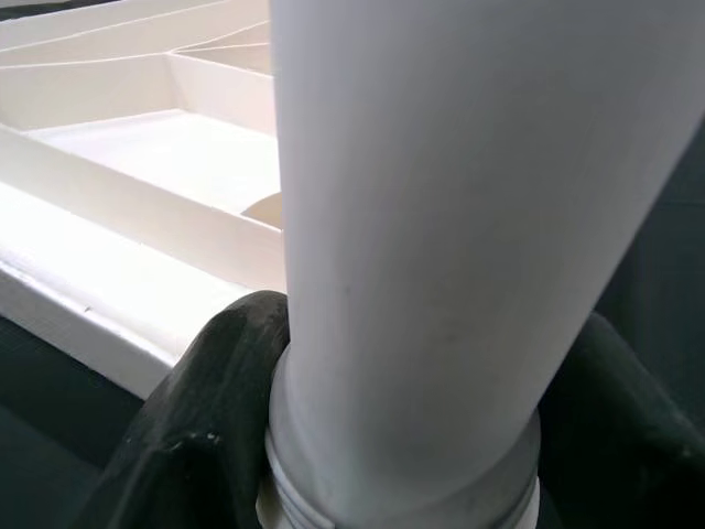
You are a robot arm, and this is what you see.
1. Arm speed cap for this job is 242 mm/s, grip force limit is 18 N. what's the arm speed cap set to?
242 mm/s
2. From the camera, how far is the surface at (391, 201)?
49 millimetres from the camera.
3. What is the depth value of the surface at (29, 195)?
185 millimetres or so.
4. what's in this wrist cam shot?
A close-up of a smooth white tapered object between two black gripper fingers, with a white ribbed, compartmented piece behind it on a dark surface.
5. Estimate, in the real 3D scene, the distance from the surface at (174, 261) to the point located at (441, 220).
Looks like 137 millimetres.
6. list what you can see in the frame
white tapered object, black gripper fingers, white ribbed piece, dark surface
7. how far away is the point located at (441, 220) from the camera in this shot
I'd say 49 millimetres.
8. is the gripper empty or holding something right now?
holding something
